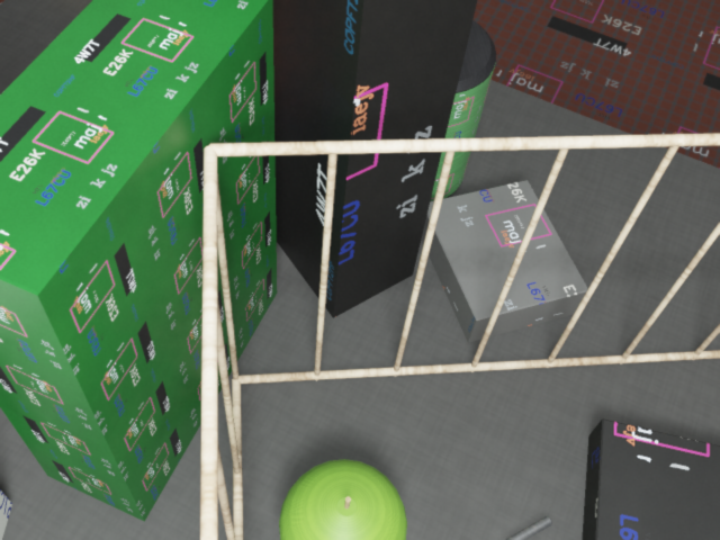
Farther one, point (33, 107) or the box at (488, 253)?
The box at (488, 253).

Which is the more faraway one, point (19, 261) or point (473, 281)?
Point (473, 281).

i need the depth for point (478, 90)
476 mm.

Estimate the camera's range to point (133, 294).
305 mm.

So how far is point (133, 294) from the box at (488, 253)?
255 mm.

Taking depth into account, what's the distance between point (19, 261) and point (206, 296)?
58 mm.

